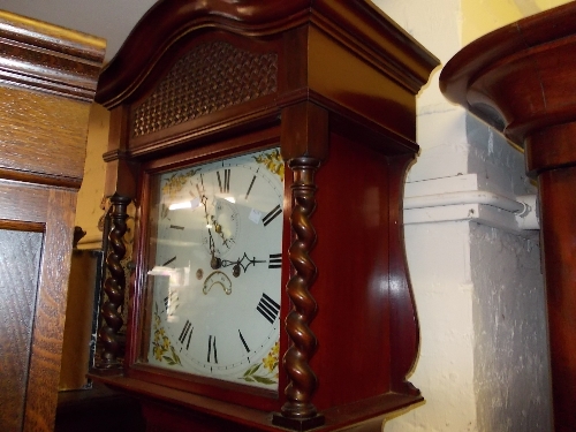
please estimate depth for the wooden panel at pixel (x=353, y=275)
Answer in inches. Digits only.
44.2
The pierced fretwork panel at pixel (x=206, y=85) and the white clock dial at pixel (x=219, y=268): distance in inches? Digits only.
11.1
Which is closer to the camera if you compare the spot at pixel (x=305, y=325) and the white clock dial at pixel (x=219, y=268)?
spot at pixel (x=305, y=325)
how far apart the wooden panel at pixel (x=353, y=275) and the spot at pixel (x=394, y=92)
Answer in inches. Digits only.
11.7
